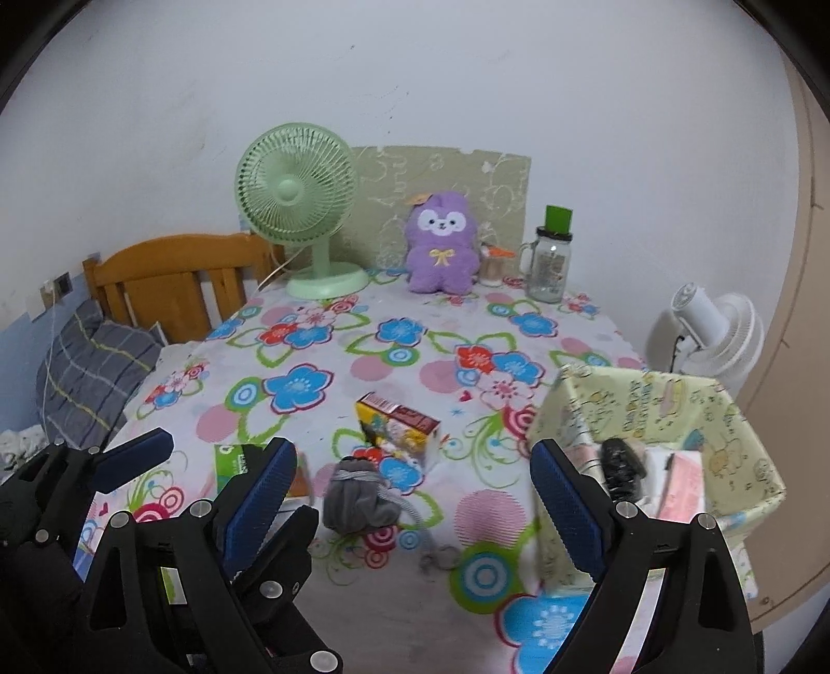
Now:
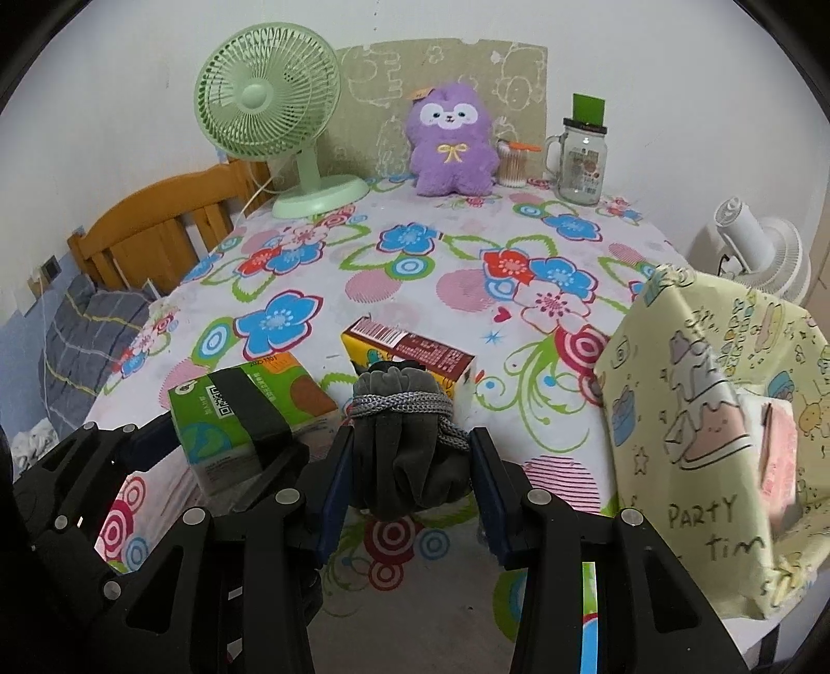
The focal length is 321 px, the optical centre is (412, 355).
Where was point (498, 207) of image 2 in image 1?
[474, 306]
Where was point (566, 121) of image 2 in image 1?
[538, 230]
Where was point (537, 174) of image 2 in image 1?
[513, 273]
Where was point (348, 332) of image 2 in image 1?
[360, 401]
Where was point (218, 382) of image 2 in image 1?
moved
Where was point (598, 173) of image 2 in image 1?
[562, 276]
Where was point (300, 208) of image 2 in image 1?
[311, 291]
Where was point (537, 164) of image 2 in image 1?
[512, 265]
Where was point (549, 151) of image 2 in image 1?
[522, 256]
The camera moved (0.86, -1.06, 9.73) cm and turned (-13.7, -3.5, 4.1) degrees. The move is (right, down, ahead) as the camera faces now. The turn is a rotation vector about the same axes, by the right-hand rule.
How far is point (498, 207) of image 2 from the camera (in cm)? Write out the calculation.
Match in image 1: (474, 306)
Lens distortion: too large to triangulate
Depth ≈ 40.8 cm
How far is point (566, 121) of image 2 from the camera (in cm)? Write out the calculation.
Match in image 1: (538, 230)
Lens distortion: too large to triangulate
Depth ≈ 34.3 cm
